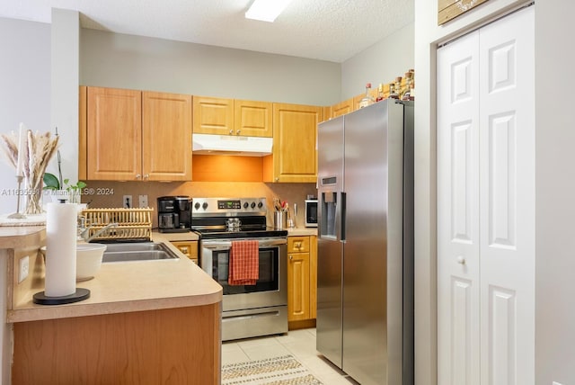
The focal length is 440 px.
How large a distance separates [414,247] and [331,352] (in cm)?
111

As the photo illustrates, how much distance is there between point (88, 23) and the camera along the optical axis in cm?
371

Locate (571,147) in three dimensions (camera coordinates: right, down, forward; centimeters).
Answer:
(106, -17, 162)

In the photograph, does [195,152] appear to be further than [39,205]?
Yes

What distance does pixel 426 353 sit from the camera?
244cm

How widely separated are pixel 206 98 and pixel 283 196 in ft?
4.38

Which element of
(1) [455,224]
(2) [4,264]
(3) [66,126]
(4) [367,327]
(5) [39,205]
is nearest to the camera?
(2) [4,264]

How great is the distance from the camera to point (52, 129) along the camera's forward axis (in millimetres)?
3447

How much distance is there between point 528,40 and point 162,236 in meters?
2.90

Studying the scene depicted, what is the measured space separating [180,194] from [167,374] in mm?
2868

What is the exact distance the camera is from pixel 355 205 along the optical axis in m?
2.87

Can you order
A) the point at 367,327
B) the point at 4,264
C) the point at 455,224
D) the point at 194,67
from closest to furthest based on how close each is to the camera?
the point at 4,264 → the point at 455,224 → the point at 367,327 → the point at 194,67

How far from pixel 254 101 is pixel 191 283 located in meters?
2.81

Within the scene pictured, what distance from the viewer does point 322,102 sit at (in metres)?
4.73

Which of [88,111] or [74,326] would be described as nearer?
[74,326]

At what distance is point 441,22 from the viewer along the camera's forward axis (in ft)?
7.62

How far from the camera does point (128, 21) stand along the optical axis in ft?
12.0

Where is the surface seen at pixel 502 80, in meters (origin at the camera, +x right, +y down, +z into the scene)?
(0.98, -0.51, 1.99)

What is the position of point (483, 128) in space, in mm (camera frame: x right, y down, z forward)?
(944, -309, 2092)

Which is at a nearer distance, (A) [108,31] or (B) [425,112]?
(B) [425,112]

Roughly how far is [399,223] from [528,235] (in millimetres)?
801

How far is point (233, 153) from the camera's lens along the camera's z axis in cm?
427

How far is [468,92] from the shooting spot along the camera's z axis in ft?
7.20
